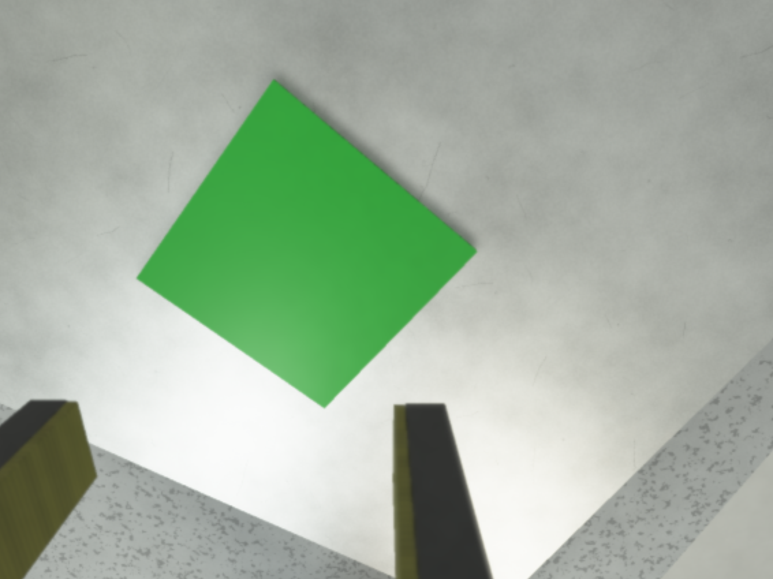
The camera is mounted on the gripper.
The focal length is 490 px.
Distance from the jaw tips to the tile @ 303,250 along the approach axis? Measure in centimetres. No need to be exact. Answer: Close to 12 centimetres.
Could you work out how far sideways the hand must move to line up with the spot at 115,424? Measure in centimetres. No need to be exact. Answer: Roughly 11 centimetres left.
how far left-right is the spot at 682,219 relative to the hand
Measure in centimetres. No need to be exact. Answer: 15 centimetres right, roughly.
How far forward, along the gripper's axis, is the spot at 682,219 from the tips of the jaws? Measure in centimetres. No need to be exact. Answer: Approx. 12 centimetres.
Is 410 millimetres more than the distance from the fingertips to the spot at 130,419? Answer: Yes
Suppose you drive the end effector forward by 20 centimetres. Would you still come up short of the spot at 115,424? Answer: No
